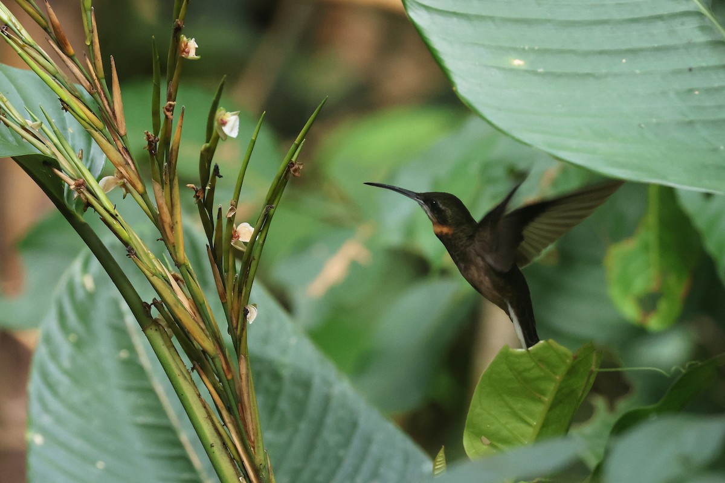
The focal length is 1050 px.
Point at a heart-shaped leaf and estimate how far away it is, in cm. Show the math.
Pixel: (527, 395)
Edges: (463, 442), (594, 351)
Size in the image = √((594 − 463)² + (442 − 351)²) = 160 px
Real size ≈ 6.3 cm
Depth = focal length × real size / size in the image = 1050 × 6.3 / 160 = 41.3 cm
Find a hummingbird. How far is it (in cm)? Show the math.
Pixel: (506, 243)
Edges: (367, 184), (623, 182)
Size in the image = √((623 − 367)² + (184 − 182)²) = 256 px
Real size ≈ 12.0 cm
Depth = focal length × real size / size in the image = 1050 × 12.0 / 256 = 49.2 cm
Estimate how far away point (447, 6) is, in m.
0.415
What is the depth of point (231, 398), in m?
0.379
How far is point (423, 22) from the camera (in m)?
0.411
